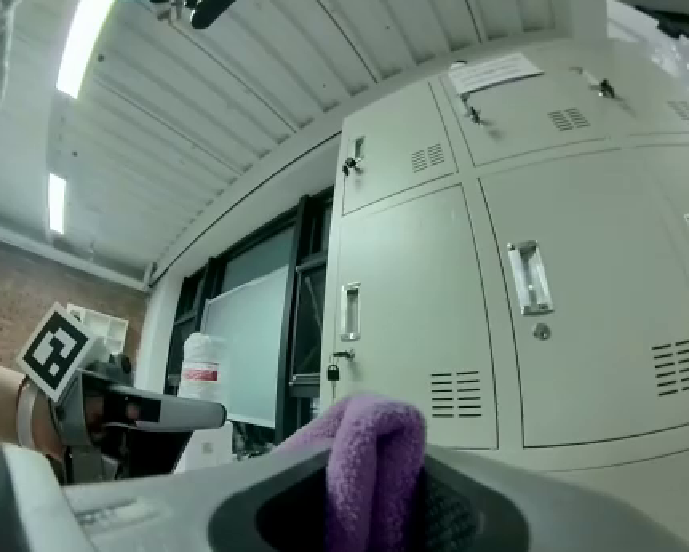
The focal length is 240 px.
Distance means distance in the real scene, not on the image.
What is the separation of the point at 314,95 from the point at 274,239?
134.5cm

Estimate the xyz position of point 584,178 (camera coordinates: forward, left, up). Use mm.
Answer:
(265, -362, 172)

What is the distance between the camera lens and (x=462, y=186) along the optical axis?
1.294 ft

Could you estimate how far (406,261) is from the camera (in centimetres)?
40.3

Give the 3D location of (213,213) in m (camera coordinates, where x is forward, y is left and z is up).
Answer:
(2.557, 1.440, 0.711)

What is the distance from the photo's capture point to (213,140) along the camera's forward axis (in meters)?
1.922

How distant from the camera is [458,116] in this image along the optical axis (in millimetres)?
474

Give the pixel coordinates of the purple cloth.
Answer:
[374,468]

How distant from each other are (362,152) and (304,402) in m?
1.421

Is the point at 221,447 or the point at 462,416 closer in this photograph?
the point at 462,416

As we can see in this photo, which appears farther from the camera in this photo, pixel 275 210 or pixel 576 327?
pixel 275 210

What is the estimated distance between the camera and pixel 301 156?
1.875 metres

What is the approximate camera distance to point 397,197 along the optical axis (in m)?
0.476

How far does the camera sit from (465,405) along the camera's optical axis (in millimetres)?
257

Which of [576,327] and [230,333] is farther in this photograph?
[230,333]

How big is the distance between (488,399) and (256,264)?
252.3cm

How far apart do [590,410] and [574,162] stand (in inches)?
14.87

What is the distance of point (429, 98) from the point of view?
0.562 m
